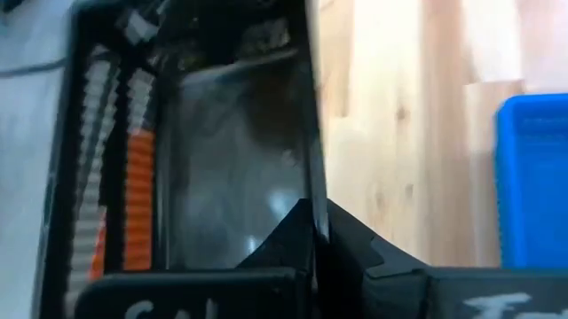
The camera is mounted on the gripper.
Q: What's the 3D distance pixel column 241, row 151 to pixel column 277, row 84 in centimetres? Roughly is fine.
A: 4 cm
Q: What's the 3D distance pixel column 208, row 121 to pixel column 301, row 156 in centimetres? Roughly is fine.
A: 6 cm
Q: What's the 3D distance pixel column 87, row 166 to pixel column 297, row 173 in centimetres? Roughly is fine.
A: 10 cm
